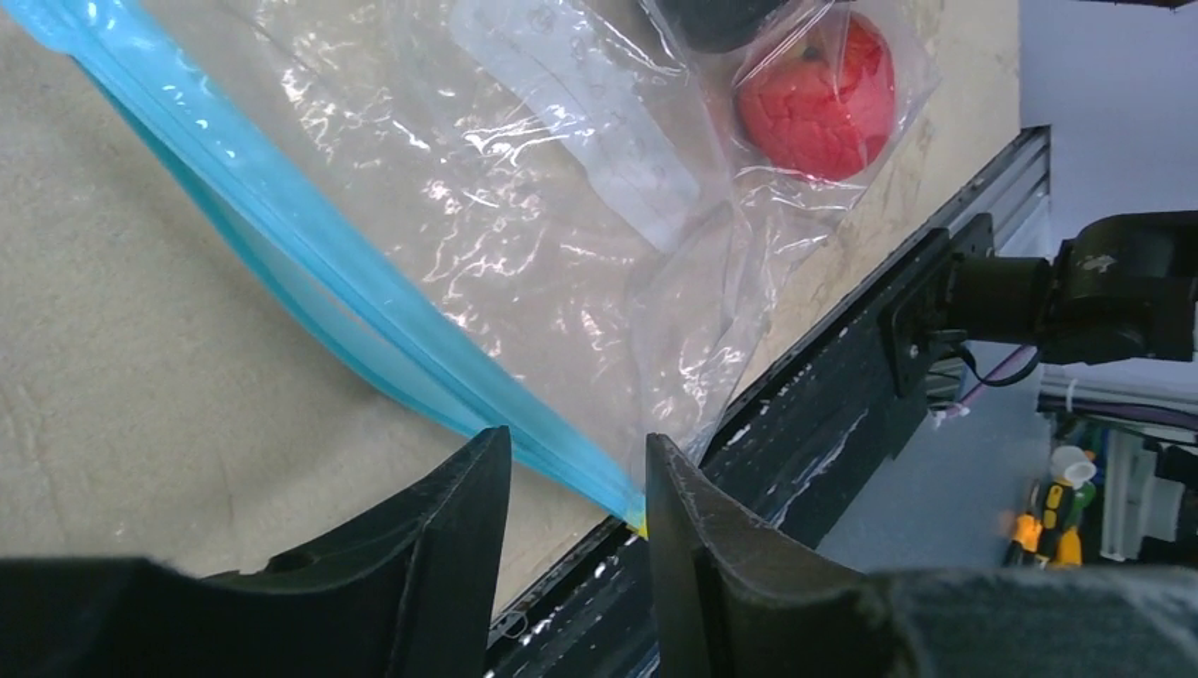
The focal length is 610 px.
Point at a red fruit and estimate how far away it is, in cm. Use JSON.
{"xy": [817, 113], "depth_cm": 26.1}
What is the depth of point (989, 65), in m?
0.505
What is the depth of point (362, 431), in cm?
18.3
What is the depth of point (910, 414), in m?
0.450
